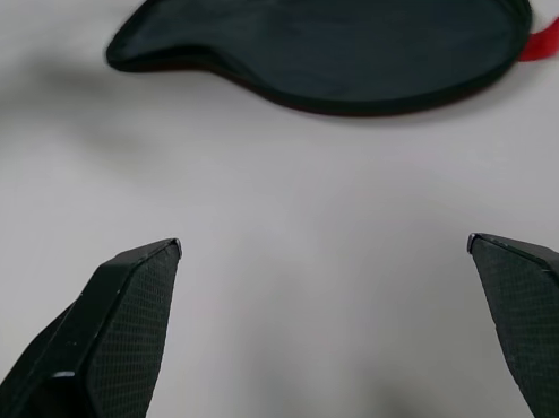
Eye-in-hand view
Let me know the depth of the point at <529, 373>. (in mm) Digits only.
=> 79
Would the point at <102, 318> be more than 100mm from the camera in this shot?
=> no
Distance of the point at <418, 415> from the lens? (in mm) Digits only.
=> 130
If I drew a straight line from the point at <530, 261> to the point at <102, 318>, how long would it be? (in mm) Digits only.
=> 73
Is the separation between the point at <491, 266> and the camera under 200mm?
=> yes
